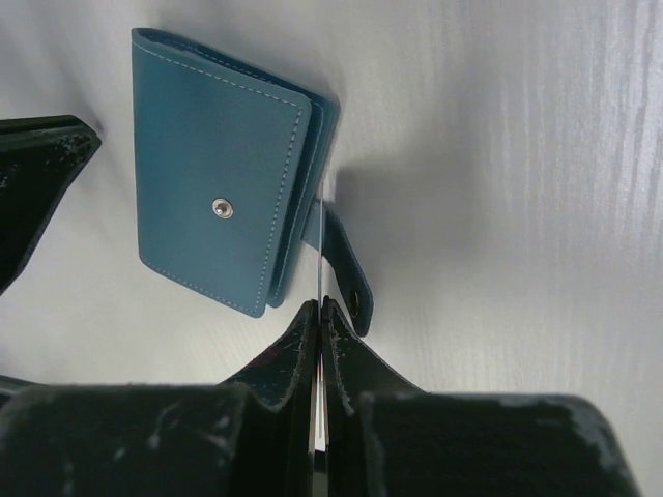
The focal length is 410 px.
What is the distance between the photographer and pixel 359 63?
130 millimetres

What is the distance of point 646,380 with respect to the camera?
147mm

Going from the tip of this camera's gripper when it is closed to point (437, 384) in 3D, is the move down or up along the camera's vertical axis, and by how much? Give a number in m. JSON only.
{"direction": "down", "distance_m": 0.042}

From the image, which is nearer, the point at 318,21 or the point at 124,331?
the point at 318,21

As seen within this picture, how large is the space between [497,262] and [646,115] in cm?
6.1

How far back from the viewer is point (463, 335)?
0.553 feet

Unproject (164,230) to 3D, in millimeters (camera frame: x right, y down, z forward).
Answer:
(-75, -10, 181)

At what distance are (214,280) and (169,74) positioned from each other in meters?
0.09

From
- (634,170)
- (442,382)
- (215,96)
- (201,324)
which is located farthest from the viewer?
(201,324)

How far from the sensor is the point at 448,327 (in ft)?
0.56

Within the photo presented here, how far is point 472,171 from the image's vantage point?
0.13 m

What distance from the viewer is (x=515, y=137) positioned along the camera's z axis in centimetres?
12.3

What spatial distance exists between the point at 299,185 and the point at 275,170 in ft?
0.04

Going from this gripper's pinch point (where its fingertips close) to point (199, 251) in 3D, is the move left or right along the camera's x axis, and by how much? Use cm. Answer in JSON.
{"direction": "left", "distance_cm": 5.4}

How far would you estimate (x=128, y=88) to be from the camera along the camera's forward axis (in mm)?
171

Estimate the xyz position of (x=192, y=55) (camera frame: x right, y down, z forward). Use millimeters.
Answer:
(-46, -66, 134)

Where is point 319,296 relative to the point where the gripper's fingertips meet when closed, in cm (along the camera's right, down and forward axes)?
(-0.2, 0.0, 3.8)

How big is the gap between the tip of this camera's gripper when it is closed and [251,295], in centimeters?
4.6

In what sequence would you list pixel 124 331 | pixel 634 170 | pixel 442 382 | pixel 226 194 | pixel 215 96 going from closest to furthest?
1. pixel 634 170
2. pixel 215 96
3. pixel 226 194
4. pixel 442 382
5. pixel 124 331

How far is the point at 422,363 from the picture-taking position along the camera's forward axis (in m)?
0.19

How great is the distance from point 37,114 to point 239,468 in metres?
0.24

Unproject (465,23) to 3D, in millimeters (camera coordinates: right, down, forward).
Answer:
(38, -64, 113)

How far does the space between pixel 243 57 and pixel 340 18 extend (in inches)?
1.54

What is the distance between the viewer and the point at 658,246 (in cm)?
12.2

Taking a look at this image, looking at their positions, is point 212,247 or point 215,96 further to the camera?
point 212,247

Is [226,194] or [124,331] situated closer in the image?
[226,194]

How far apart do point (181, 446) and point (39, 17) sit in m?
0.21
